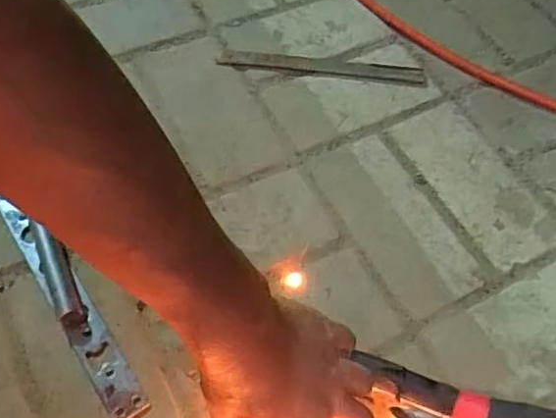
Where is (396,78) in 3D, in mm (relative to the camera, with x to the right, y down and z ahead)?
(132, -147, 639)

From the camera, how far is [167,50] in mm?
633

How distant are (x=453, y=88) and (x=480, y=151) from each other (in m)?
0.084

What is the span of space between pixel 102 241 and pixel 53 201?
2.7cm

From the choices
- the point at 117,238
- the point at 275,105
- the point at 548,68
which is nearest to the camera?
the point at 117,238

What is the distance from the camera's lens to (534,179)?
588mm

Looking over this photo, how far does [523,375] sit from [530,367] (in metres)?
0.010

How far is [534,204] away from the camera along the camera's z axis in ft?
1.884

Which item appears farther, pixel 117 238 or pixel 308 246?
pixel 308 246

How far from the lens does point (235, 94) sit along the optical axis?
23.71 inches

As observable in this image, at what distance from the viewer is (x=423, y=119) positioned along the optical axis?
619 mm

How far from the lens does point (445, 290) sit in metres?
0.516

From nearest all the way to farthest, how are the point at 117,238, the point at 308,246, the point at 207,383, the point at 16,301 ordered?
the point at 117,238
the point at 207,383
the point at 16,301
the point at 308,246

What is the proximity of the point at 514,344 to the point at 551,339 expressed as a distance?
0.114 ft

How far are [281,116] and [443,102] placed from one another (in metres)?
0.182

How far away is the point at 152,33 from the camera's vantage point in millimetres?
644

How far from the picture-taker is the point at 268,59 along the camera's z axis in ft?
2.066

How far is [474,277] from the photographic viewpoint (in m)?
0.526

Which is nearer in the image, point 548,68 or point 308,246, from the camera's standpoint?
point 308,246

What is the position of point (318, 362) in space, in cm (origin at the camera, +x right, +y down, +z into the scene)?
(2.3, 8.9, 33.5)

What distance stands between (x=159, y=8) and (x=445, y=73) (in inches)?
13.41

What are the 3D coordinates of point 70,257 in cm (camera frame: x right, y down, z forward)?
(-18.1, 4.2, 48.7)
